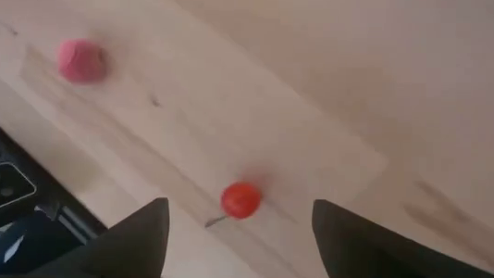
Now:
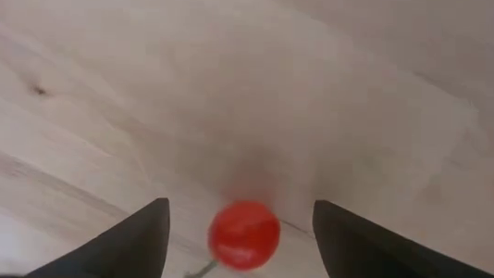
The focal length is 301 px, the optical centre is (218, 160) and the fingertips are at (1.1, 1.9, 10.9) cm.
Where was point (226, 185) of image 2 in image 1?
[238, 171]
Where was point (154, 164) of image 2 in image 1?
[201, 152]
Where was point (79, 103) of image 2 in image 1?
[172, 113]
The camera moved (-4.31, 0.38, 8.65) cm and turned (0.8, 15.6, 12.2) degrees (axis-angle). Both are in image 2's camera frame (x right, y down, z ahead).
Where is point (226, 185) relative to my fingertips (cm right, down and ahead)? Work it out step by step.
In image 1: (238, 171)
Lens distortion: small
Corrected for the turn = (238, 171) rotated by (-0.8, -15.6, -12.2) degrees = (158, 180)
Shift in x = 158 - 226 = -68 px
Pixels from centre = 158 - 218 = -60 px
Depth = (focal length * move right - pixels from centre * move ahead) / shift = (301 * (-4.31) - (-60) * 8.65) / (-68) = (-1297.31 - (-519)) / (-68) = -778.31 / (-68) = 11.4 cm
Right of the camera = (x - centre x) * depth / focal length = (226 - 218) * 11.4 / 301 = 0.3 cm
Down from the camera = (y - centre y) * depth / focal length = (185 - 160) * 11.4 / 301 = 0.9 cm
Offset = (right, down, depth) - fingertips = (0.3, 0.9, 11.4) - (1.1, 1.9, 10.9) = (-0.8, -1.0, 0.5) cm
If I closed now, would that point be between the fingertips? maybe
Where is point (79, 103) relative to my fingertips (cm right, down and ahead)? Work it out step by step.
In image 1: (172, 113)
Lens distortion: small
Corrected for the turn = (172, 113) rotated by (-0.8, -15.6, -12.2) degrees = (73, 134)
Shift in y = 134 - 103 = 31 px
Pixels from centre = 134 - 160 = -26 px
Depth = (focal length * move down - pixels from centre * move ahead) / shift = (301 * 0.38 - (-26) * 8.65) / 31 = (114.38 - (-224.9)) / 31 = 339.28 / 31 = 10.9 cm
Right of the camera = (x - centre x) * depth / focal length = (79 - 218) * 10.9 / 301 = -5.0 cm
Down from the camera = (y - centre y) * depth / focal length = (103 - 160) * 10.9 / 301 = -2.1 cm
Offset = (right, down, depth) - fingertips = (-5.0, -2.1, 10.9) - (1.1, 1.9, 10.9) = (-6.1, -4.0, 0.0) cm
If I closed now, would that point be between the fingertips? no
